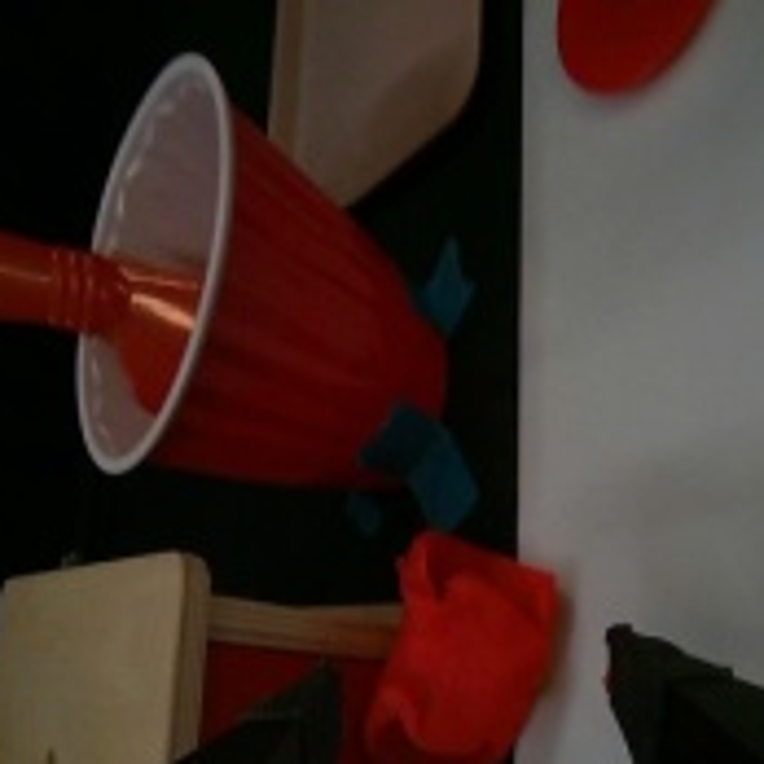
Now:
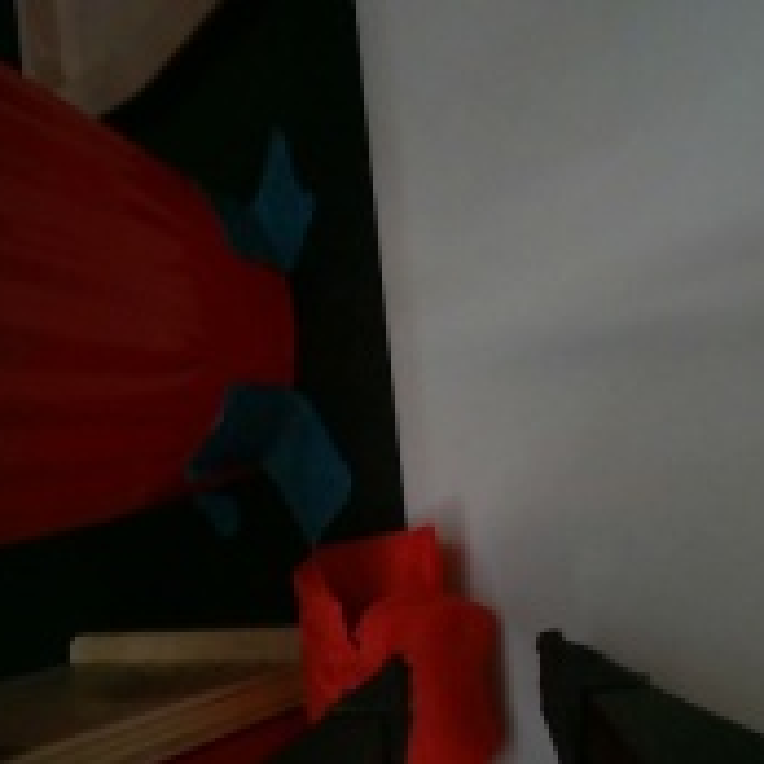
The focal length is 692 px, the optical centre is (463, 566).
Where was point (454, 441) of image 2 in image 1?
[560, 465]
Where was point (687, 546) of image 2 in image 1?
[731, 546]
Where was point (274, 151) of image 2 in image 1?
[448, 252]
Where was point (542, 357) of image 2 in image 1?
[633, 405]
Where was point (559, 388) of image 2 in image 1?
[644, 428]
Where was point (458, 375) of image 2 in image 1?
[569, 417]
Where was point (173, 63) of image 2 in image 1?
[380, 189]
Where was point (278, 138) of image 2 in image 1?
[452, 244]
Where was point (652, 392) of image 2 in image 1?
[713, 432]
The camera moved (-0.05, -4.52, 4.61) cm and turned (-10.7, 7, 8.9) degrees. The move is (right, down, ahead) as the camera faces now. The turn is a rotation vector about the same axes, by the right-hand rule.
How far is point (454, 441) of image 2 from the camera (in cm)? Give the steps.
Match in image 1: (560, 465)
Lens distortion: small, but non-square pixels can throw off triangulation
Depth by eye ≈ 17.3 cm
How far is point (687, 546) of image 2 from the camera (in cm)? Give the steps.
Match in image 1: (731, 546)
Lens distortion: small
With the camera's turn undone = (731, 546) rotated by (10.7, -7, -8.9) degrees = (628, 383)
Parallax in y = 383 - 546 = -163 px
Pixels from centre = 383 - 566 = -183 px
Depth = (focal length * move down - pixels from centre * move ahead) / parallax = (692 * (-4.52) - (-183) * 4.61) / (-163) = (-3127.84 - (-843.63)) / (-163) = -2284.21 / (-163) = 14.0 cm
